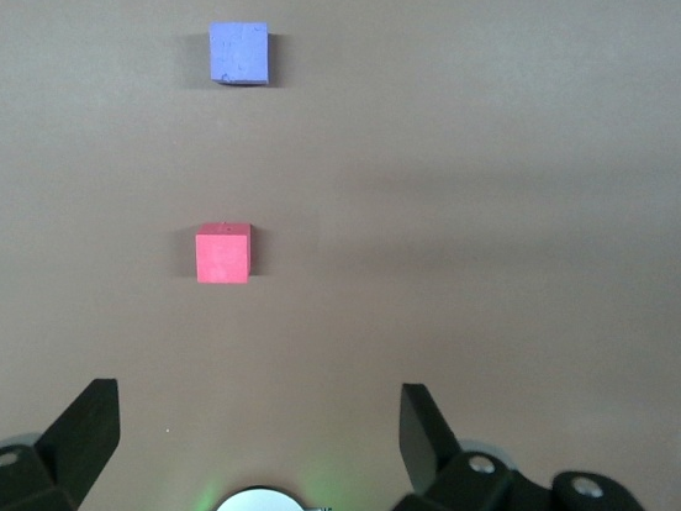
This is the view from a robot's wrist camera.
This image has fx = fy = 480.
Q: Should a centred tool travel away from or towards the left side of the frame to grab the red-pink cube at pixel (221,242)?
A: towards
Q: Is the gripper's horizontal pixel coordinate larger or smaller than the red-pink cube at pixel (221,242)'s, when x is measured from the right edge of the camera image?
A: smaller
